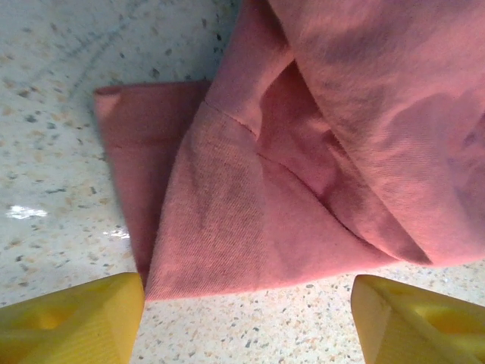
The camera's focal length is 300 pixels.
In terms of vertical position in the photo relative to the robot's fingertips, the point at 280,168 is further up.
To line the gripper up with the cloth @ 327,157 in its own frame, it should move 0.036 meters right and 0.023 meters up.
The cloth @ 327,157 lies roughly 0.069 meters from the fingertips.
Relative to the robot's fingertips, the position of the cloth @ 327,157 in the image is higher.
